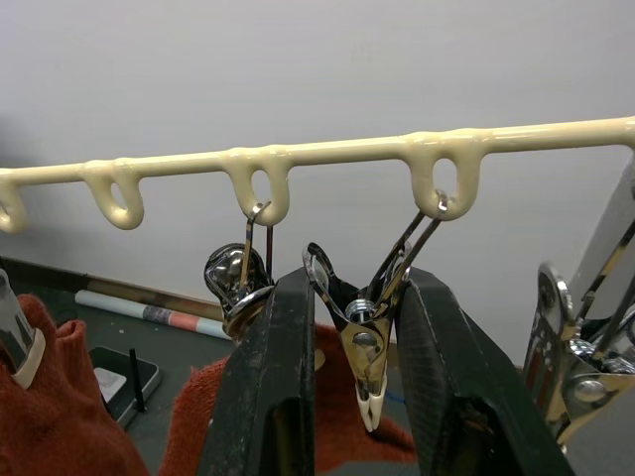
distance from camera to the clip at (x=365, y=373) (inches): 4.1
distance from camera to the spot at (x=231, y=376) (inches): 2.6
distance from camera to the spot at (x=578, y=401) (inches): 3.9
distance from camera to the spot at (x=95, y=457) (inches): 6.0
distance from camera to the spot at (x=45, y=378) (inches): 5.5
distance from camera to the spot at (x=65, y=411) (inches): 5.7
